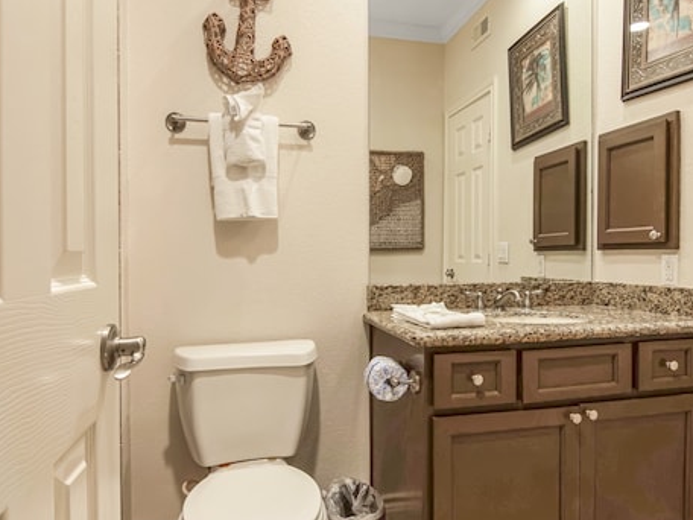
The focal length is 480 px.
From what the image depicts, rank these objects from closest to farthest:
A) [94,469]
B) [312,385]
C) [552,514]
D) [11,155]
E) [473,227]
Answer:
[11,155] < [94,469] < [552,514] < [312,385] < [473,227]

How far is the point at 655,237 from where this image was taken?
171 centimetres

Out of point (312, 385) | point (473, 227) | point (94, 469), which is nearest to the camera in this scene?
point (94, 469)

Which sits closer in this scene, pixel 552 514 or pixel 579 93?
pixel 552 514

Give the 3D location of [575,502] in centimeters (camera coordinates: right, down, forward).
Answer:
(70, 74, 139)

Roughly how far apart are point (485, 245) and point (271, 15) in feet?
4.04

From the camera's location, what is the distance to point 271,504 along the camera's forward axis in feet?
4.15

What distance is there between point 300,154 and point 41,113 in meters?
1.32

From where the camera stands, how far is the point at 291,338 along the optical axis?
181cm

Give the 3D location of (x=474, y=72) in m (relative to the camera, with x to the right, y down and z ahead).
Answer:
(0.56, -0.81, 2.05)

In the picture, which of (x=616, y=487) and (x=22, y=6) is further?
(x=616, y=487)

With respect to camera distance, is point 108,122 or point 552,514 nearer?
point 108,122

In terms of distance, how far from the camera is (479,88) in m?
2.07

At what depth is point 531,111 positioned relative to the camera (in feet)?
7.04

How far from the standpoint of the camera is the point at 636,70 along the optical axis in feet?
6.03

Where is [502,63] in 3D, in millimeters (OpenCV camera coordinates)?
(696, -874, 2117)

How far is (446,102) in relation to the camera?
6.53ft

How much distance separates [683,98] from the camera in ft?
5.40

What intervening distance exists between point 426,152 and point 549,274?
771 millimetres

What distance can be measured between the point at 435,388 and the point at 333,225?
2.58 feet

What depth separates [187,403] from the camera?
61.8 inches

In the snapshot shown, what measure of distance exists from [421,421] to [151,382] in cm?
99

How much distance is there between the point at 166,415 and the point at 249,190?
86 cm
